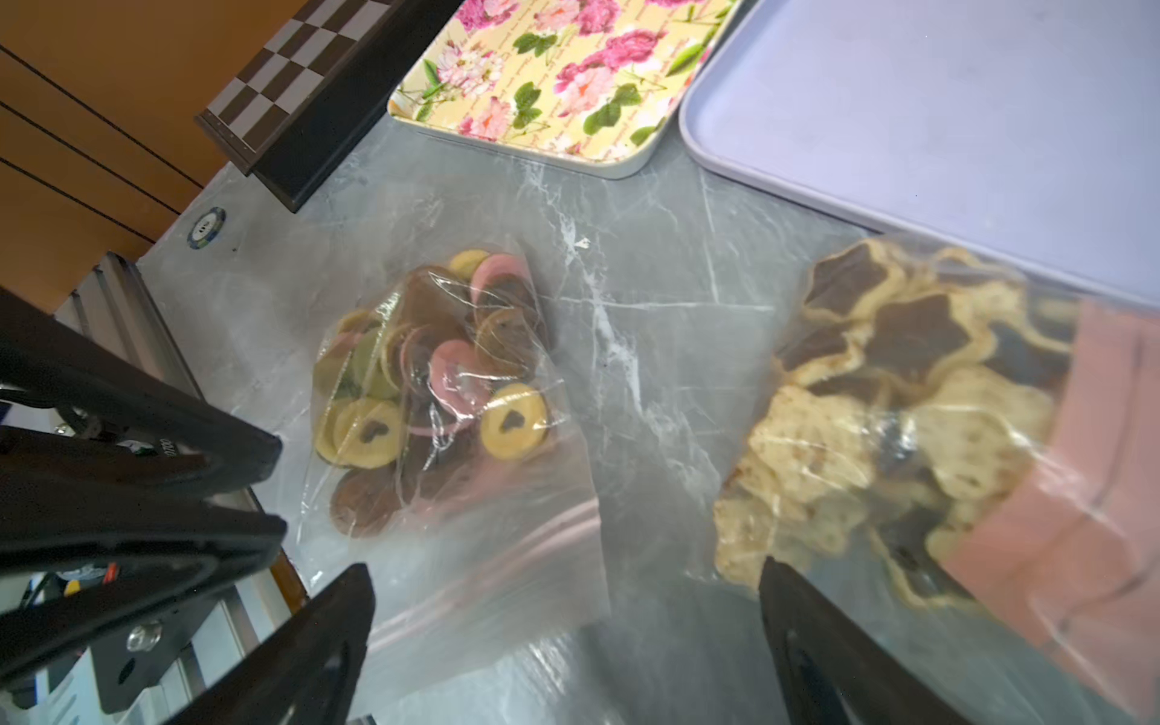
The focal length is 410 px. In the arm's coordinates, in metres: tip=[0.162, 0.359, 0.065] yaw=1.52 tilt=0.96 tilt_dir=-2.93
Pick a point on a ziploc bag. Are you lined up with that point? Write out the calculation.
Ziploc bag: at (952, 441)
Going straight down, the gripper lands at: (625, 579)
Error right in the picture ≈ 0.093 m
Error up in the picture ≈ 0.031 m
Picture right, in the arm's axes = (cos(yaw), sin(yaw)) = (cos(1.52), sin(1.52)) = (0.051, 0.999)
Picture up, in the arm's axes = (-sin(yaw), cos(yaw)) = (-0.999, 0.051)
Move = error right · picture right + error up · picture up = 0.093 · (0.051, 0.999) + 0.031 · (-0.999, 0.051) = (-0.026, 0.094) m
Goal = tip + move = (0.162, 0.359) + (-0.026, 0.094) = (0.136, 0.453) m
Distance to move = √((-0.026)² + 0.094²) = 0.098 m
Lined up (within 0.02 m)? 0.098 ≥ 0.02, so no
